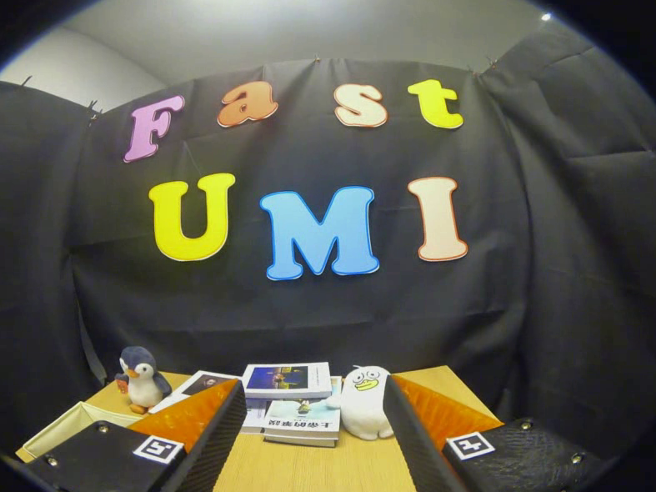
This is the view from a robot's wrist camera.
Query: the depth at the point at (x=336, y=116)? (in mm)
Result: The point at (x=336, y=116) sits about 878 mm away.
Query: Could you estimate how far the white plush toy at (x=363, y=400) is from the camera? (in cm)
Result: It's roughly 47.2 cm from the lens.
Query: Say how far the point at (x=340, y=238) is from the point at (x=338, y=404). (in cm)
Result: Just about 55.6 cm.
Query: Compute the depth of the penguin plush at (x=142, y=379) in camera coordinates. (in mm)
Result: It's about 499 mm away.
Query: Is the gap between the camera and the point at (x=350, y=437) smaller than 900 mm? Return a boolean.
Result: true
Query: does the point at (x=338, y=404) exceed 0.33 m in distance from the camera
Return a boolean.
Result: true
